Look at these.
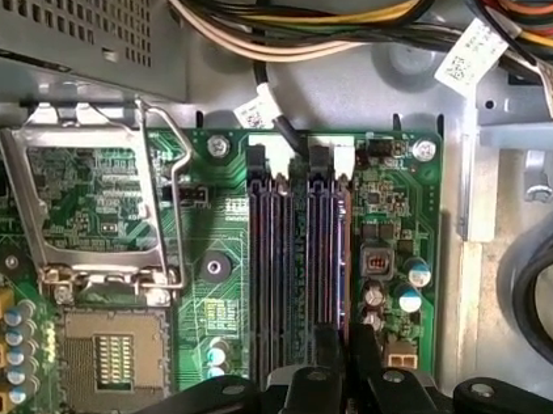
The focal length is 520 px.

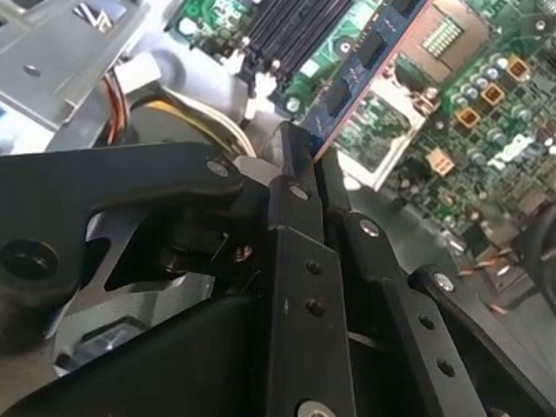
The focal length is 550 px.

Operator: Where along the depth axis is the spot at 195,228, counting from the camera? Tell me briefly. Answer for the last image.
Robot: Approximately 4.3 inches.
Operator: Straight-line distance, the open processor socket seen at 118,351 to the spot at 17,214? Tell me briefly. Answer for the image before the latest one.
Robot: Close to 2.4 inches.
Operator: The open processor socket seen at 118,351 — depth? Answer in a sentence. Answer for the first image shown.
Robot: The camera is 7.7 inches from the open processor socket seen at 118,351.
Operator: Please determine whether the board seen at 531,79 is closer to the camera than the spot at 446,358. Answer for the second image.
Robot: No.
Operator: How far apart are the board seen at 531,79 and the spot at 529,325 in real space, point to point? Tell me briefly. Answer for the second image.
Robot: ~5.4 inches
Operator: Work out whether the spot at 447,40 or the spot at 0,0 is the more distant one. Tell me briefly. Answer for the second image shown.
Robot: The spot at 447,40.
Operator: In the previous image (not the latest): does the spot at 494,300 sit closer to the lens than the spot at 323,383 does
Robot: No.
